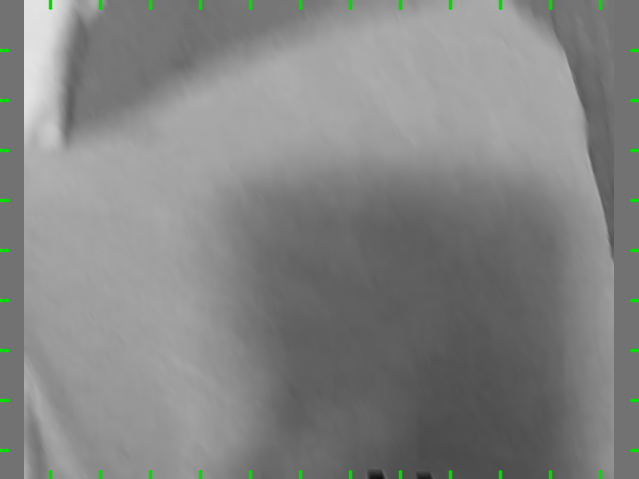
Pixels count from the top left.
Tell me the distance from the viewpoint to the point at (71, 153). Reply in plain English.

Maybe 37.5 cm.

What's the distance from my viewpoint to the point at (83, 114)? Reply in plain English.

Estimated at 39.3 cm.

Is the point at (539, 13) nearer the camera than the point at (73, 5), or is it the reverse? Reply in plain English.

Going with the point at (539, 13).

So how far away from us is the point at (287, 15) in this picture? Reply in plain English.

Approximately 29.5 cm.

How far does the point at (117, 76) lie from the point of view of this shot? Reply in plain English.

It's about 37.8 cm away.

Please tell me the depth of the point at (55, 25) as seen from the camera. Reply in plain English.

The point at (55, 25) sits about 41.3 cm away.

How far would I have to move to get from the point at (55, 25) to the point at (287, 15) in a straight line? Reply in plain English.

About 23.9 cm.

